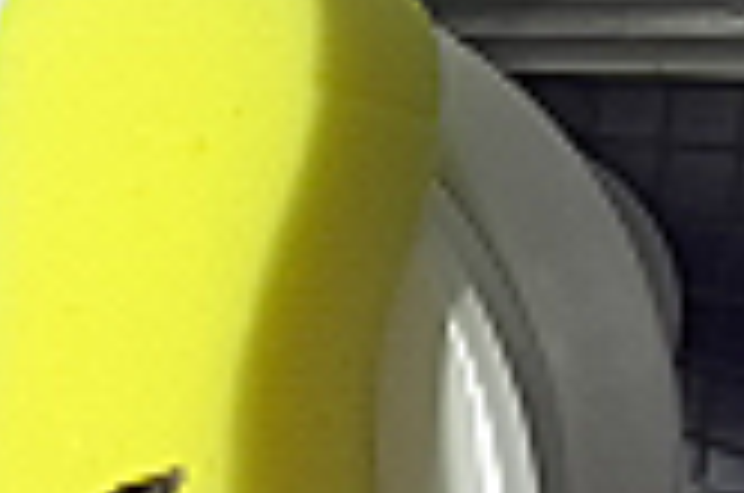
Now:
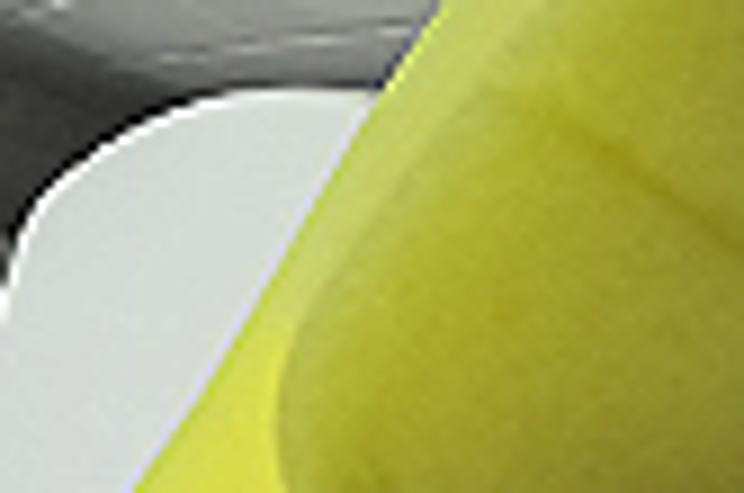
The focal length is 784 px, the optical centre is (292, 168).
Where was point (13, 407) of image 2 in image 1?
out of view
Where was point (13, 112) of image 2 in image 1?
out of view
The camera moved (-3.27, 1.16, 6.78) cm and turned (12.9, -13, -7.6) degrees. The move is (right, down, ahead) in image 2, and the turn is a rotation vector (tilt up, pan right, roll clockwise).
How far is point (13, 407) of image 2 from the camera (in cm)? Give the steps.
Match in image 1: out of view, so can't triangulate
Depth ≈ 37.5 cm
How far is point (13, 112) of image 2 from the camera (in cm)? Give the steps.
Match in image 1: out of view, so can't triangulate
Depth ≈ 68.7 cm
